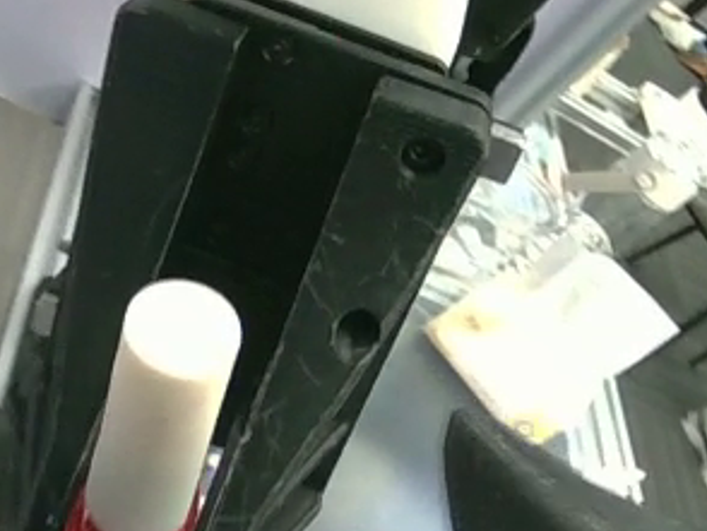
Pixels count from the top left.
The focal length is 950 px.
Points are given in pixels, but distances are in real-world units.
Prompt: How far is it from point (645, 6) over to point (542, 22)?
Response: 6.9 cm

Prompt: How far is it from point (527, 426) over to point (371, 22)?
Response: 65.5 cm

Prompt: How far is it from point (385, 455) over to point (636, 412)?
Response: 195.8 cm

